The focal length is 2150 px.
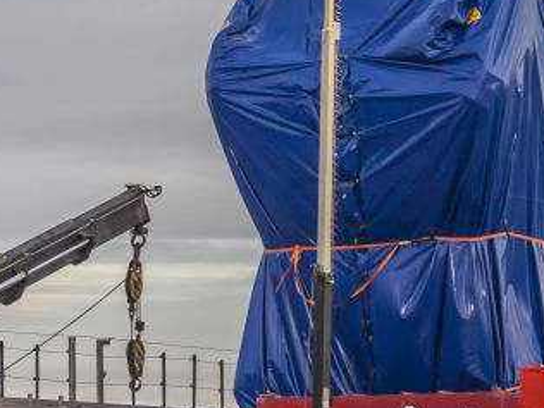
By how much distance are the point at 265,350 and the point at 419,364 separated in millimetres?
2588

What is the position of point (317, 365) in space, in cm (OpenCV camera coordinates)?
(39, 138, 1827)

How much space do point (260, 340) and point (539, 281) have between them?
4223 mm

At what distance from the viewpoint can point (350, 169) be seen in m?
29.3

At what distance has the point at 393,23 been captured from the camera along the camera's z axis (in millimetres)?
29164

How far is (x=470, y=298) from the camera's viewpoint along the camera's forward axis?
28.2 m

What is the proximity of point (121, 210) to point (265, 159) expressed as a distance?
14719mm

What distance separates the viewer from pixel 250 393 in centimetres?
3046

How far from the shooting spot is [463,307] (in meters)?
28.1

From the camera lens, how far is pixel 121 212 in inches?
1745

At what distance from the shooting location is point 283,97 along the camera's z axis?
29.6 m

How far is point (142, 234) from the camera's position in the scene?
44639 mm

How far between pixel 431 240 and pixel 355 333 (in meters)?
1.69

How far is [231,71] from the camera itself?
30.2 m

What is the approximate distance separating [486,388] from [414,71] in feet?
14.2

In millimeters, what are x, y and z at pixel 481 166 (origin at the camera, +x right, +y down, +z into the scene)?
(2767, -502, 28407)

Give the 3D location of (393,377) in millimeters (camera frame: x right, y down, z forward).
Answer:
(1641, 2352, 29031)

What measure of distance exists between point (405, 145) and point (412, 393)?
330cm
